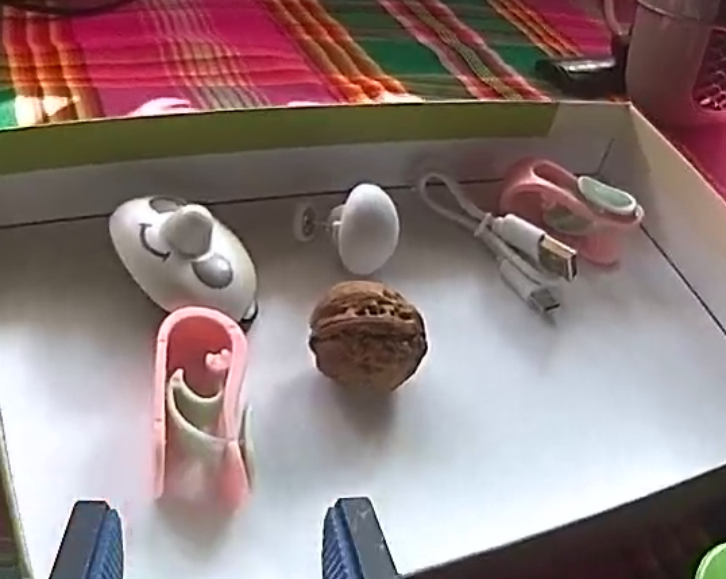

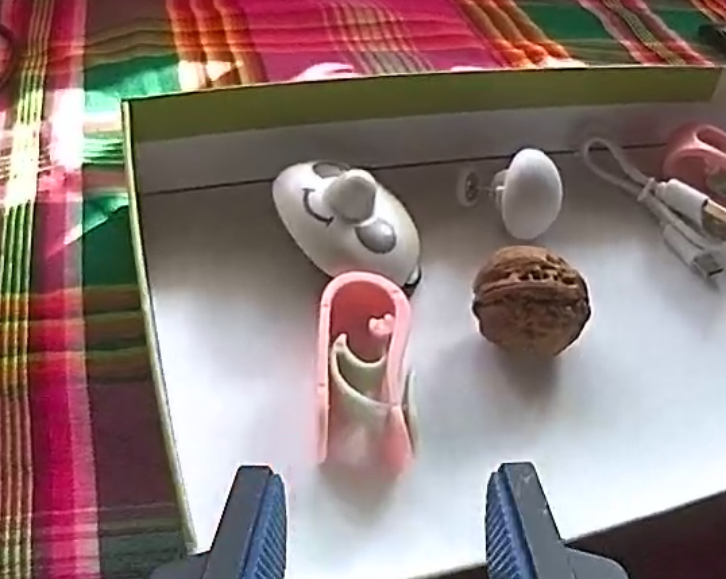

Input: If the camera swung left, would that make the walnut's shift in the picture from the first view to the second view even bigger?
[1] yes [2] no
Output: 1
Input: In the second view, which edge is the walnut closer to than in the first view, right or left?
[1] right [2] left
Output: 1
